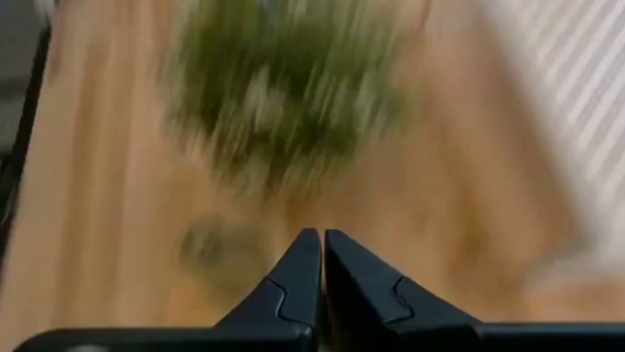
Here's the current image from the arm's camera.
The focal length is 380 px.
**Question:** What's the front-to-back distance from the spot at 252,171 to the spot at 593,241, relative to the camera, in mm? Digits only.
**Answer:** 82

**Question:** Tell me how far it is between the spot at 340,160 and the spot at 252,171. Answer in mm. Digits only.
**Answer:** 59

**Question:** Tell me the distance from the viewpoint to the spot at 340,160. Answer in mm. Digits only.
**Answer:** 255

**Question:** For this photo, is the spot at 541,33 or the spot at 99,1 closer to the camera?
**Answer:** spot at 541,33

